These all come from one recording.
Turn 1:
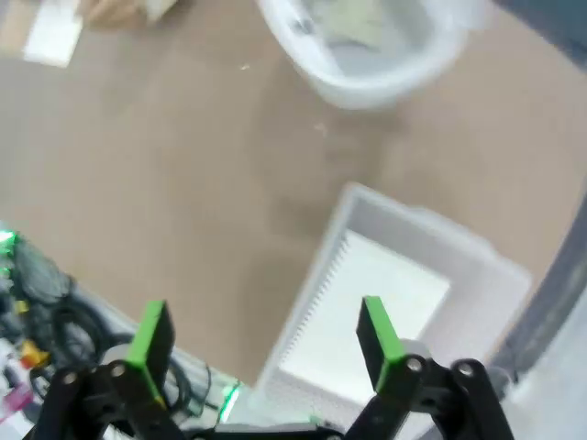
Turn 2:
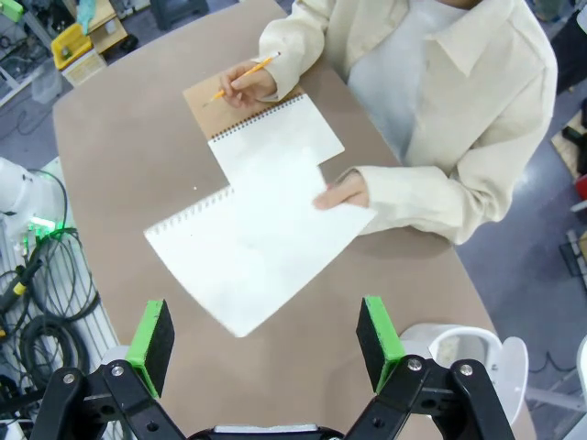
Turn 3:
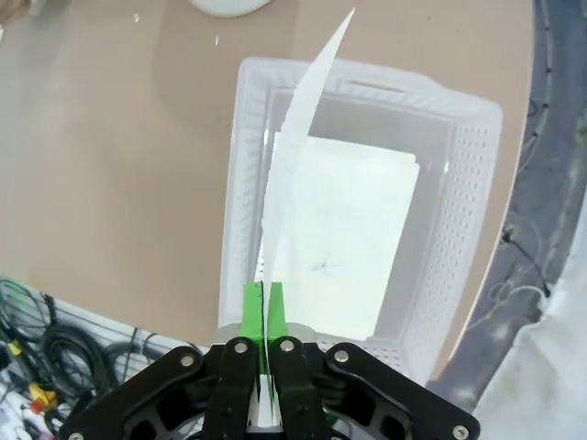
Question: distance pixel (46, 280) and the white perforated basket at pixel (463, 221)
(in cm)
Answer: 53.6

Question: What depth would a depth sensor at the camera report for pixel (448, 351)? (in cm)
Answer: 36.7

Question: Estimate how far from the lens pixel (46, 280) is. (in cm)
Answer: 39.1

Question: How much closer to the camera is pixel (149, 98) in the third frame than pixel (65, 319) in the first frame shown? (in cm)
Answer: 33.4

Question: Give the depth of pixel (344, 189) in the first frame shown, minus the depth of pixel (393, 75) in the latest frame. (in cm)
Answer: 13.4

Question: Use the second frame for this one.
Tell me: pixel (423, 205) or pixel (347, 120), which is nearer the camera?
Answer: pixel (423, 205)

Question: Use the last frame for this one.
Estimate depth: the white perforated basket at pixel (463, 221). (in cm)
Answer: 26.6

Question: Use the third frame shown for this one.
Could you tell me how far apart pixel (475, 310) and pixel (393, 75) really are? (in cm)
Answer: 136.7

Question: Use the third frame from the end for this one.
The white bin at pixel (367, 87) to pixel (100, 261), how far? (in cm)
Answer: 43.1

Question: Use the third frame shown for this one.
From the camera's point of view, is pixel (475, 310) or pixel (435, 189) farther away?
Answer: pixel (475, 310)

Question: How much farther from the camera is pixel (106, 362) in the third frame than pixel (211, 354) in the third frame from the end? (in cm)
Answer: 15.4

